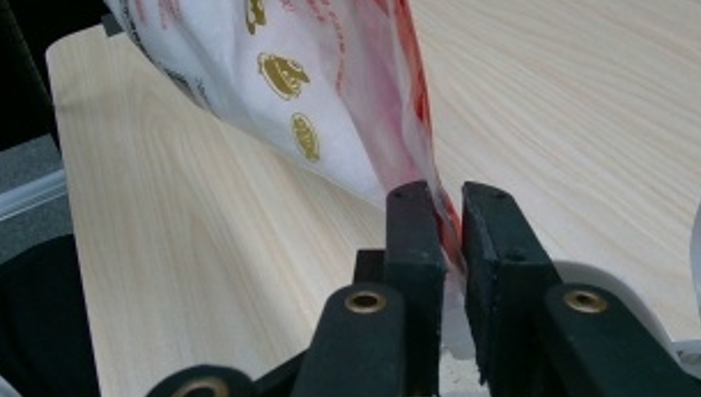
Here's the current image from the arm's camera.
Ranking point [364, 290] and point [692, 216] by depth, the farther comes out as point [692, 216].
A string stretched from point [74, 384] to point [692, 216] would measure 15 in.
The distance between the lens and point [208, 290] is 11 in.
As the crow flies, point [364, 290] to point [171, 193] is 11 in.
Looking through the camera, point [136, 320] is about 11 in away.
Measured from the camera, point [171, 193] is 13 in away.
The camera sees point [628, 232] at a depth of 10 in.
